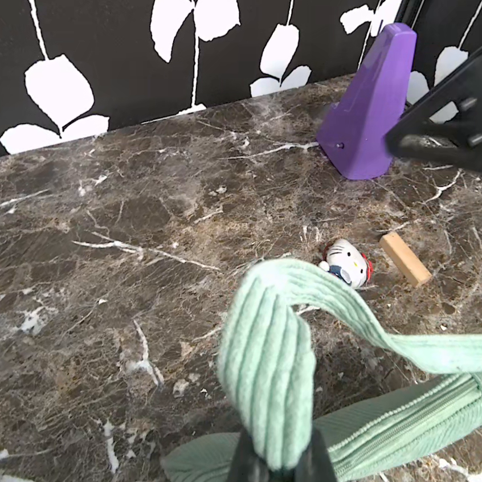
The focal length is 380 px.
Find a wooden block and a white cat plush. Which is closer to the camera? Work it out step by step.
Wooden block: at (393, 244), depth ≈ 51.4 cm
White cat plush: at (347, 263), depth ≈ 44.4 cm
Comparison: 44.4 < 51.4
Answer: white cat plush
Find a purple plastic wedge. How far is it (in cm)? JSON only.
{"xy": [359, 121], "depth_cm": 55.0}
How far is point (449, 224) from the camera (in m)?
0.580
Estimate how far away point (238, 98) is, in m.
0.697
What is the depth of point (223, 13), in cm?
57.5
